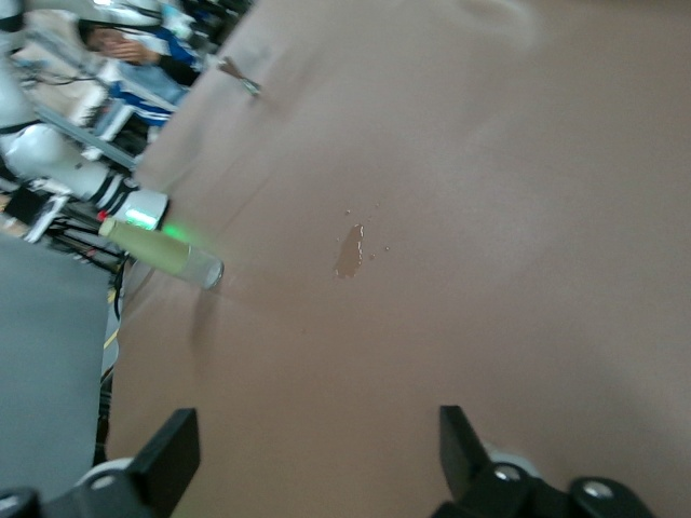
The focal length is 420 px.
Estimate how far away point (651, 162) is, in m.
0.413
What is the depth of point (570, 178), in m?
0.463
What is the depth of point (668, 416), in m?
0.325
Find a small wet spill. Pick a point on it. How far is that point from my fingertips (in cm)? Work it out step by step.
Where the fingertips would meet: at (320, 412), depth ~ 16.4 cm
Small wet spill: at (349, 263), depth ~ 64.4 cm
Ahead = object depth - fingertip depth = 64.4 - 16.4 = 48.0 cm
Right of the fingertips ~ 1.3 cm
Down from the fingertips ~ -5.5 cm
Distance = sqrt(ahead**2 + right**2 + down**2) = sqrt(48.0**2 + 1.3**2 + (-5.5)**2) = 48.3 cm
